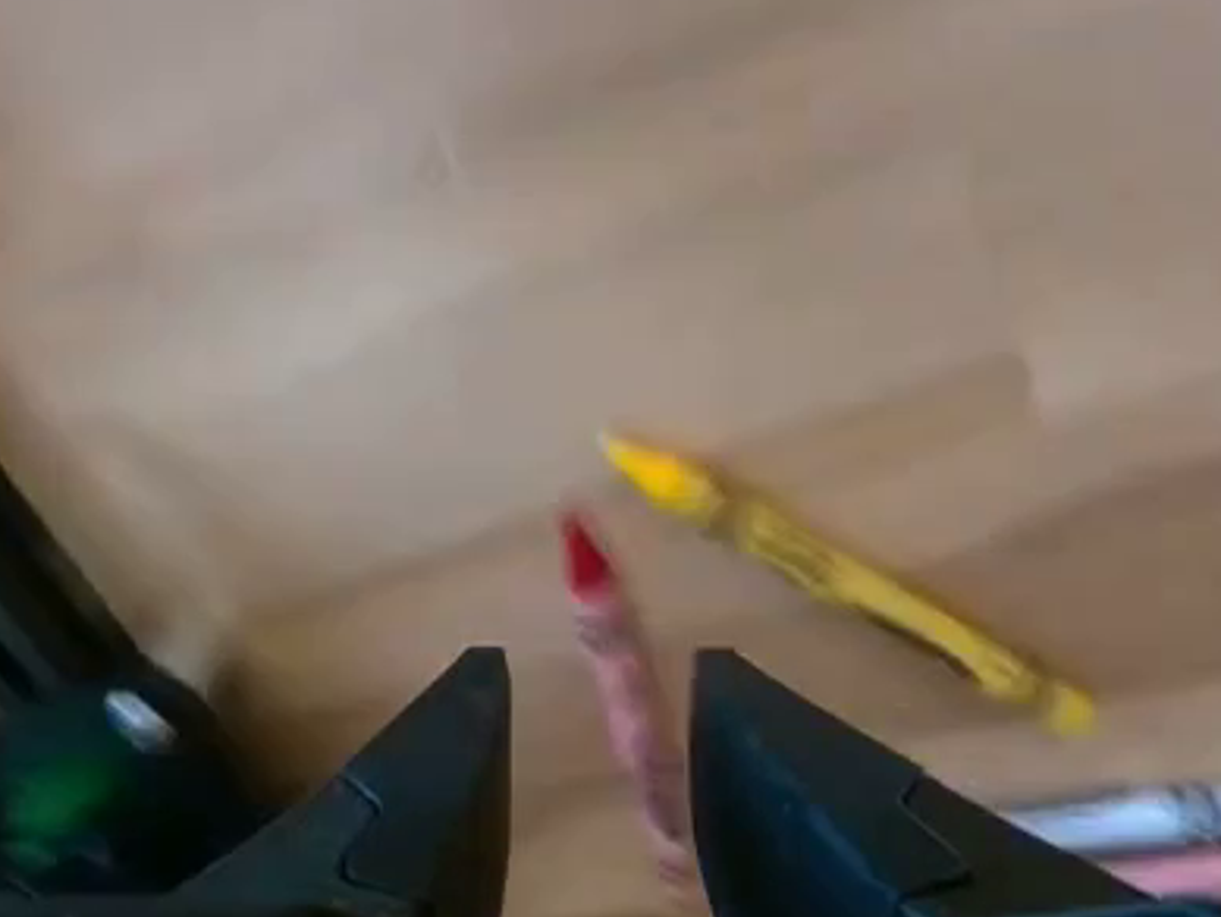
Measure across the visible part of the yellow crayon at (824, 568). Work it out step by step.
Real span ≈ 9.7 cm
Opposite edges: (604, 443), (1089, 720)
Span in the image = sqrt((1089 - 604)^2 + (720 - 443)^2) = 559 px
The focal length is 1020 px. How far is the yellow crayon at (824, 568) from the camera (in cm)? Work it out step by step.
Distance from the camera = focal length * real span / span in the image = 1020 * 9.7 / 559 = 17.7 cm
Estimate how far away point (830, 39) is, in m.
0.13
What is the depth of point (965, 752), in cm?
18.4
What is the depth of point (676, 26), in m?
0.13
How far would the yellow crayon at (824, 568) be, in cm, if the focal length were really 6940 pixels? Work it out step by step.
Distance from the camera = focal length * real span / span in the image = 6940 * 9.7 / 559 = 120.4 cm
